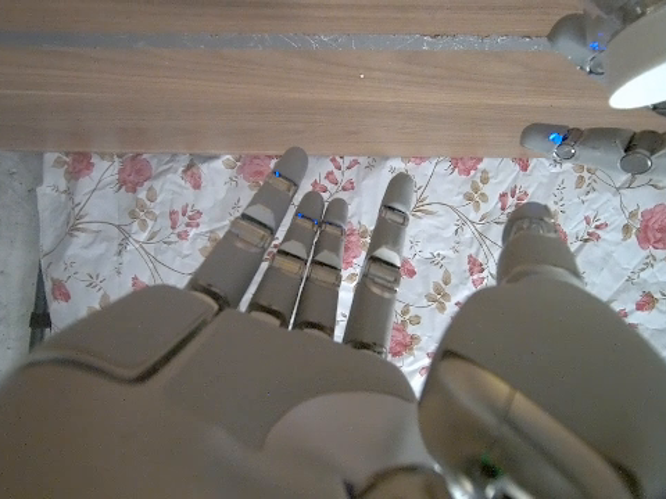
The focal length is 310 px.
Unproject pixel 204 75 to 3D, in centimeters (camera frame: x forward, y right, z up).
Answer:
(32.8, -13.1, 16.5)

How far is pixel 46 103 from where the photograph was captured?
0.38m

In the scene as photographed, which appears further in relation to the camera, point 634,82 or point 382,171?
point 382,171

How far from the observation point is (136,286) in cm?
52.0

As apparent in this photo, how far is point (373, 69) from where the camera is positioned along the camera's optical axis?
0.32 m

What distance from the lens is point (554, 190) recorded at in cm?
54.1

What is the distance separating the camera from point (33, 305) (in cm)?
54.3

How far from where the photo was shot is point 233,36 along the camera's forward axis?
0.908 feet

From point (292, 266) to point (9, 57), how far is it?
0.37 m

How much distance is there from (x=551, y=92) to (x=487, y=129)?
92 millimetres

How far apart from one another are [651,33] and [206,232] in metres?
0.55

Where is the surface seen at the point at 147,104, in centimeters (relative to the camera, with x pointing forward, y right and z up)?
(38.1, -21.9, 15.9)

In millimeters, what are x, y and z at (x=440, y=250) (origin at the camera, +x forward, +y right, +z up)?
(537, 190, -2)

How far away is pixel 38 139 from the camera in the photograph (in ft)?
1.56

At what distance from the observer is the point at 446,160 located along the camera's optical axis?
541 millimetres

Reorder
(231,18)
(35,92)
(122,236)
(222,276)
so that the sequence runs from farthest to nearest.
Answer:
(122,236), (35,92), (231,18), (222,276)

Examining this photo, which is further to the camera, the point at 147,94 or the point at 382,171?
the point at 382,171

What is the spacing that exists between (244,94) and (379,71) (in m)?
0.15

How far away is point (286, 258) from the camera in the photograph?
0.447 feet

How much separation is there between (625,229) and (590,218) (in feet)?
0.22

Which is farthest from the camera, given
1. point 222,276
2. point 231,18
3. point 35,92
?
point 35,92

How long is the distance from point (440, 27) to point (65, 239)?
0.60m
